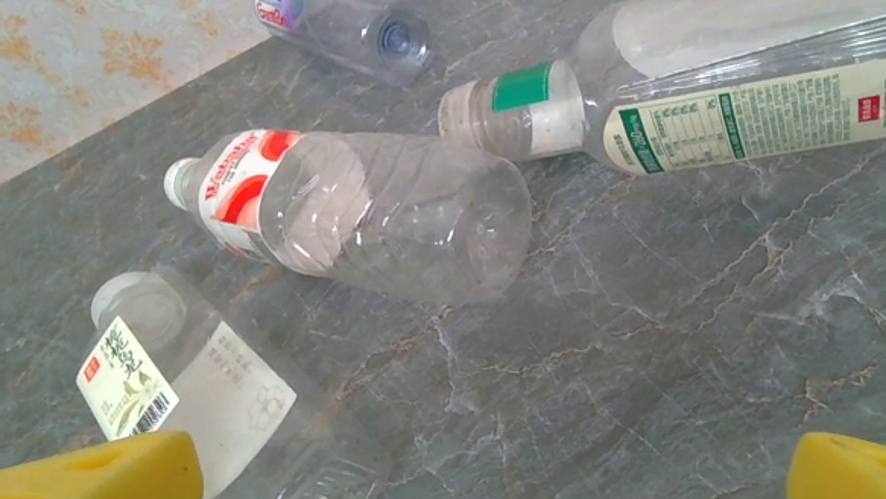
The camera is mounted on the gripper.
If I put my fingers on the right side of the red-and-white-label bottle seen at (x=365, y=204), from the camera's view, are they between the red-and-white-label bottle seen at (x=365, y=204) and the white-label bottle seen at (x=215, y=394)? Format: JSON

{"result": "no"}

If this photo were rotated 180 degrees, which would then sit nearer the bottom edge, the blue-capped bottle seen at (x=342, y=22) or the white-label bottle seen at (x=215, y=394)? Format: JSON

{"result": "the blue-capped bottle"}

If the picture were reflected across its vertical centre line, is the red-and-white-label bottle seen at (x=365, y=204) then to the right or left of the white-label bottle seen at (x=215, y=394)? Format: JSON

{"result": "left"}

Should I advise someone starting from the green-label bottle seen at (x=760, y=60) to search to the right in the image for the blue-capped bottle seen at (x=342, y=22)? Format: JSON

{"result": "no"}

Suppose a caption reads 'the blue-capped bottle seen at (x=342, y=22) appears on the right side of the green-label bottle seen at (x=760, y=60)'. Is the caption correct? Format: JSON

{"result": "no"}

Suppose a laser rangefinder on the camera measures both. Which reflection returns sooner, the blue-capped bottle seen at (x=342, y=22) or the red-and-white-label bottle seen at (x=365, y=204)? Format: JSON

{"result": "the red-and-white-label bottle"}

